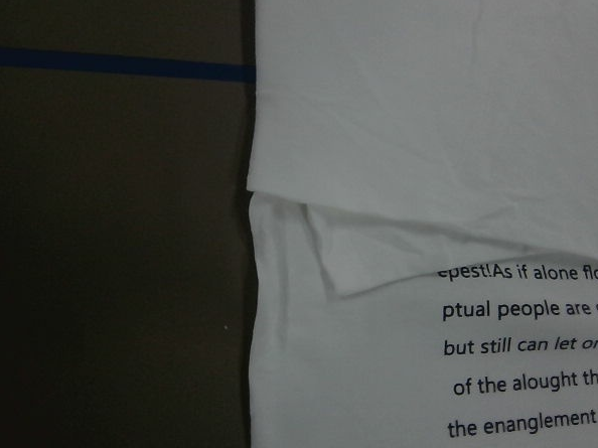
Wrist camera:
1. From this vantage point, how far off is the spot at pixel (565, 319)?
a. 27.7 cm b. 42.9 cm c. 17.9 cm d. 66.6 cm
a.
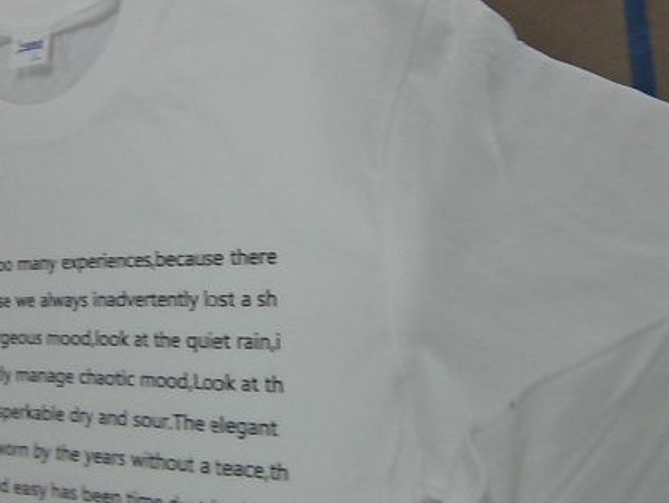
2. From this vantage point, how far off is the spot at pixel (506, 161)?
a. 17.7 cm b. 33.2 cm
b.
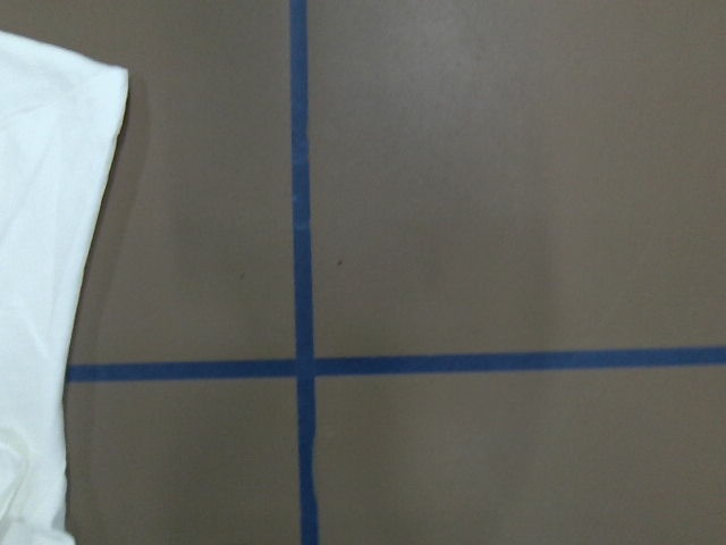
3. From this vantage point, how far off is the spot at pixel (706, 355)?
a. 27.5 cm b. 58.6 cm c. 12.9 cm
a.
